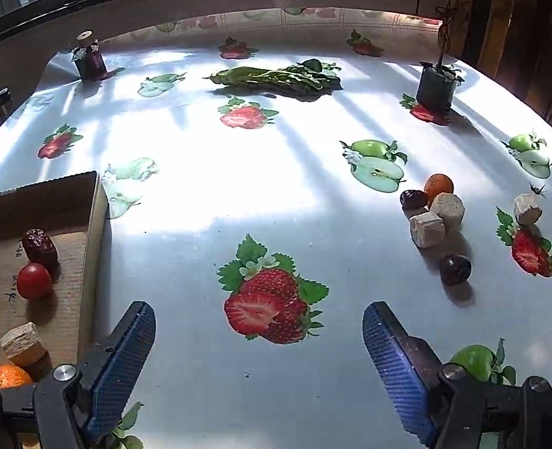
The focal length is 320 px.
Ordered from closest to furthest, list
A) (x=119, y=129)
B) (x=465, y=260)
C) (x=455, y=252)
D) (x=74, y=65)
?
(x=465, y=260), (x=455, y=252), (x=119, y=129), (x=74, y=65)

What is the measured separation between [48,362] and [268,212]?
220mm

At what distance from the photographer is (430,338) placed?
0.204 metres

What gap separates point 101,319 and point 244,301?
0.358ft

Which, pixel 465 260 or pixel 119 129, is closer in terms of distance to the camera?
pixel 465 260

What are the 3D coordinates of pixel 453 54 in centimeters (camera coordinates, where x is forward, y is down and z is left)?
(122.3, -80.0, -86.0)

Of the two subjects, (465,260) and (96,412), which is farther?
(465,260)

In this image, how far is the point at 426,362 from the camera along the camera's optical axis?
0.078m

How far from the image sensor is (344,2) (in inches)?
41.90

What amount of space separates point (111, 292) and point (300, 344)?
0.148 m

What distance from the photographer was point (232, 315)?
0.218 meters

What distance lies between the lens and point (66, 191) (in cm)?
26.3

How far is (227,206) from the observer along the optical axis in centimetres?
28.6

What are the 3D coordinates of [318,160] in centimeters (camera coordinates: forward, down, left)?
(33.3, -6.7, -4.4)

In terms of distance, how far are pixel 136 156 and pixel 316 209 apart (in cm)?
21.2

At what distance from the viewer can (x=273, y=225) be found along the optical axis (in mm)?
273

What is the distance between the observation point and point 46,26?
877mm

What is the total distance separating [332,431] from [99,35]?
1404 mm

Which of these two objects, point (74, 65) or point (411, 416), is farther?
point (74, 65)

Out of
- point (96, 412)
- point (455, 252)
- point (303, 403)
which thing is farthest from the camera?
point (455, 252)

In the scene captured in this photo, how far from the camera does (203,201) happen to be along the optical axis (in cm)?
29.0

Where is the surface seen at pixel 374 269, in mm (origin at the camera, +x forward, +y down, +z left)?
(245, 35, -77)

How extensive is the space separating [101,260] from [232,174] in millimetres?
150
